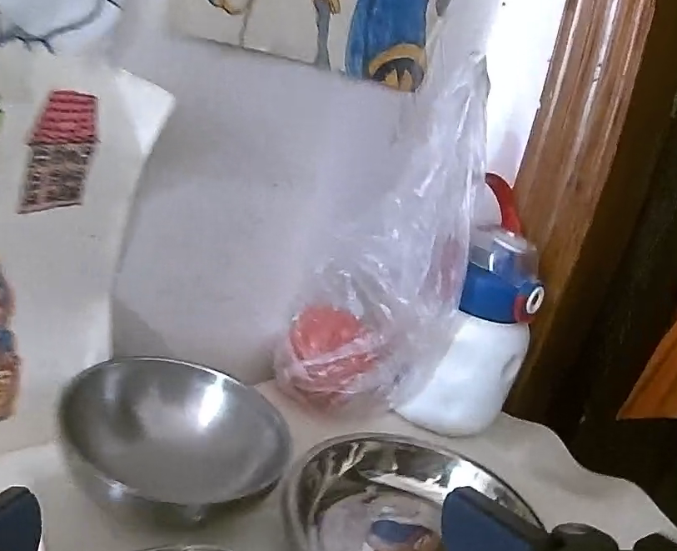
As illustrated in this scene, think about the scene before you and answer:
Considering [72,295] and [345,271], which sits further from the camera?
[345,271]

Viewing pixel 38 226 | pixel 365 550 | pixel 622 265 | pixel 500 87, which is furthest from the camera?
pixel 622 265

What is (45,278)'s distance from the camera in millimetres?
303

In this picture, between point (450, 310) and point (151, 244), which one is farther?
point (450, 310)

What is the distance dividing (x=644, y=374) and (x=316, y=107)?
0.642m

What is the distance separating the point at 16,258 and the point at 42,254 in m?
0.015

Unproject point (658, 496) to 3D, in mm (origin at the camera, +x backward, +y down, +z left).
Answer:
(-1036, 397, -633)

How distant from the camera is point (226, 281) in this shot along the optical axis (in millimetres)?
415

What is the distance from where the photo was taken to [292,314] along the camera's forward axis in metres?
0.466

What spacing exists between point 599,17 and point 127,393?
0.471 metres

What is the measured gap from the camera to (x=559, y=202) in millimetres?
518

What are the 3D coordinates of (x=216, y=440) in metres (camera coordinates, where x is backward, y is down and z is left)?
(-0.345, 0.095, 0.069)

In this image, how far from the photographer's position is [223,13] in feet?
1.052

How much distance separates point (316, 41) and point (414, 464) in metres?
0.278

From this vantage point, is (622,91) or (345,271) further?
(622,91)

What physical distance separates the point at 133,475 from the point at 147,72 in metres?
0.212

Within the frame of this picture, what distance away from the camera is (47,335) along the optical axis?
313mm

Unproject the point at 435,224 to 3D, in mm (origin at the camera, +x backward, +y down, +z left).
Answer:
(-396, -33, -62)

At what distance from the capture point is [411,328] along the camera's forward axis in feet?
1.350

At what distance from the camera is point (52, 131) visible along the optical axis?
272 mm

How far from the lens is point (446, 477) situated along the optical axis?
0.387 metres

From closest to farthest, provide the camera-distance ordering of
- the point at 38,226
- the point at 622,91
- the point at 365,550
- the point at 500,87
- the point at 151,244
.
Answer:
1. the point at 38,226
2. the point at 365,550
3. the point at 151,244
4. the point at 622,91
5. the point at 500,87
